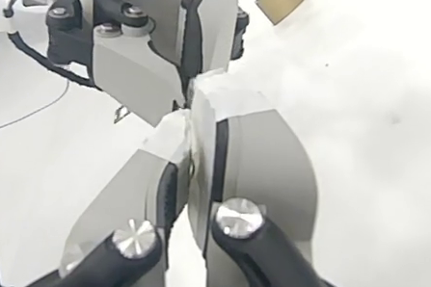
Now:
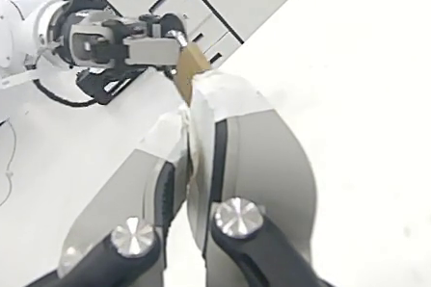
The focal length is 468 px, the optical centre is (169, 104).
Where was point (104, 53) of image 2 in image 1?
moved
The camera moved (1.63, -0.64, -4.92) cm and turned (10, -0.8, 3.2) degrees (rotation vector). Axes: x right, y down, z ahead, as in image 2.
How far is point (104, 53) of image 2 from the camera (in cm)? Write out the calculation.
Same point in image 1: it moved, so can't triangulate
Estimated depth ≈ 45.3 cm
